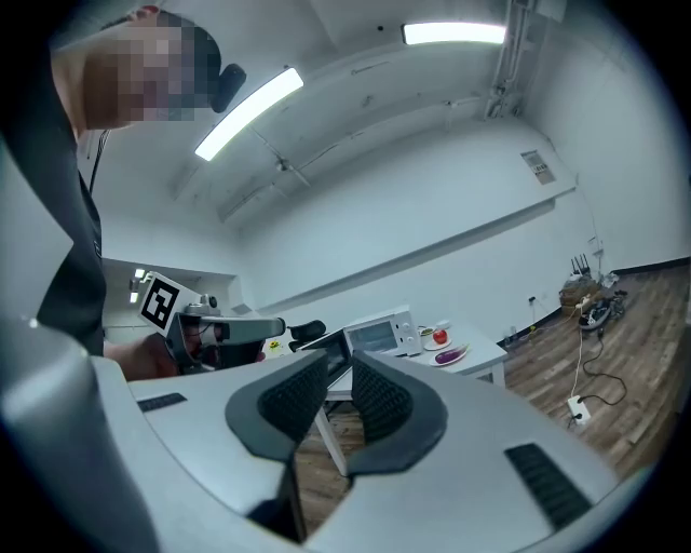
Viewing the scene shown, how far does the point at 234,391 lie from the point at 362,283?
6.876 feet

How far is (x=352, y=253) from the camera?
2064 millimetres

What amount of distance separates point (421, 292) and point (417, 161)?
1.728m

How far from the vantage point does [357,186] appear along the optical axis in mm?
2126

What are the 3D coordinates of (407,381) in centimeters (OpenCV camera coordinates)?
(3.0, 5.1, 6.5)

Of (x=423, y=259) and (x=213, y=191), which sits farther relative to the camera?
(x=213, y=191)

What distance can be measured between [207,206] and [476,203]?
13.559 ft

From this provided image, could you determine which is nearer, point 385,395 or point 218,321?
point 385,395

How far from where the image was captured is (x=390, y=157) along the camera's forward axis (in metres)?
1.991

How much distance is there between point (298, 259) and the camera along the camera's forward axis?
2.365 metres

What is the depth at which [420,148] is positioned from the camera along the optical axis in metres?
1.835

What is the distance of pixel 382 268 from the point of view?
2038 mm

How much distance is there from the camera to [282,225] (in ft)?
8.386

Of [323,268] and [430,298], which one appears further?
[323,268]

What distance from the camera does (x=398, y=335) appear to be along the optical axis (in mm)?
852

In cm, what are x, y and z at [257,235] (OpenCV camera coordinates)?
(-155.8, -65.1, 276.5)

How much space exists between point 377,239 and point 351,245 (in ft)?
1.121

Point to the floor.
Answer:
[323,459]
